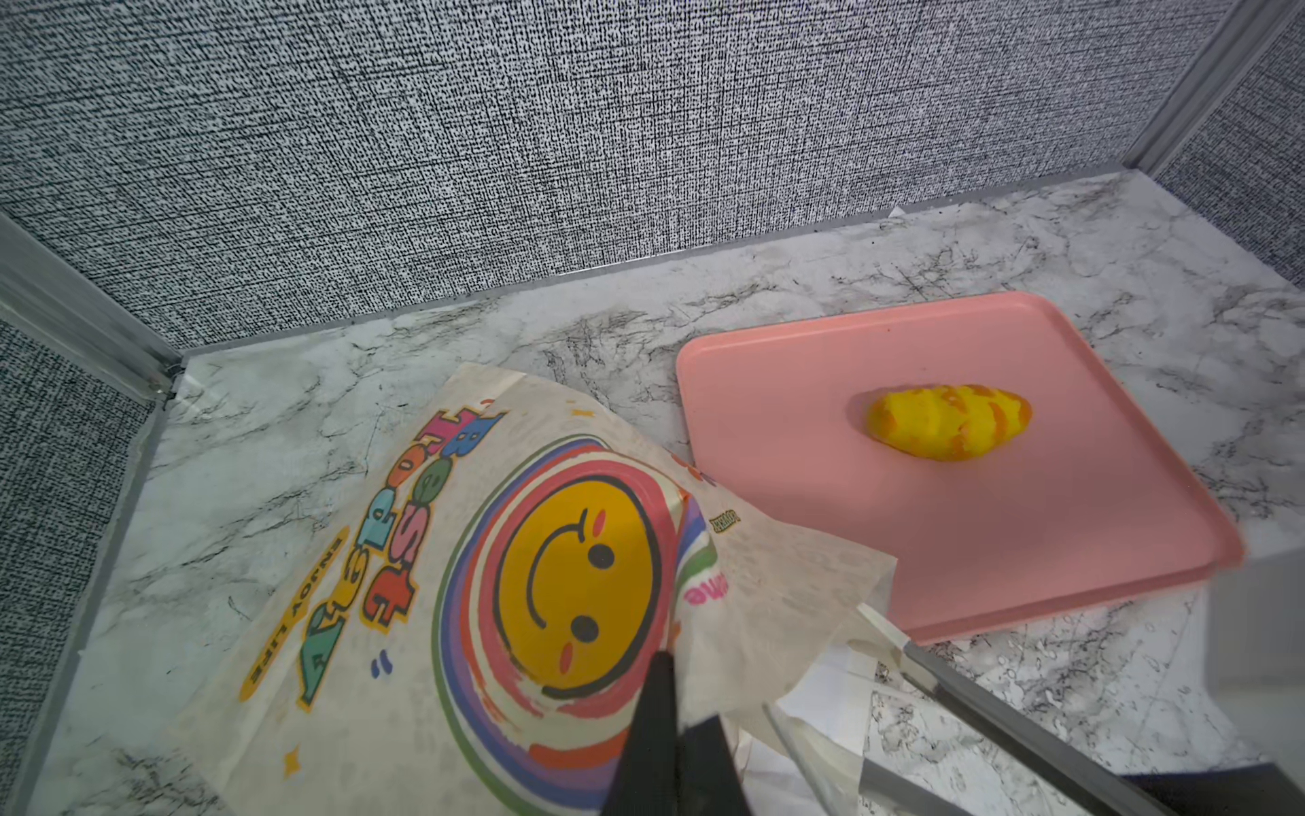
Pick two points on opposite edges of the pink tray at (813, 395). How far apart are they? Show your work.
True size: about 28.6 cm
Edges: (928, 302), (994, 628)
Size in the image = sqrt((994 - 928)^2 + (628 - 302)^2) = 333 px
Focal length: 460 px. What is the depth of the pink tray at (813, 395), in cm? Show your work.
Distance from the camera = focal length * true size / size in the image = 460 * 28.6 / 333 = 39.5 cm
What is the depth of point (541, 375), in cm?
41.5
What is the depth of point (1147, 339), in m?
0.447
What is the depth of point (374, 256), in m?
0.446
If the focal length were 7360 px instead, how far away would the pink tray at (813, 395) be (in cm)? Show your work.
Distance from the camera = focal length * true size / size in the image = 7360 * 28.6 / 333 = 632.1 cm
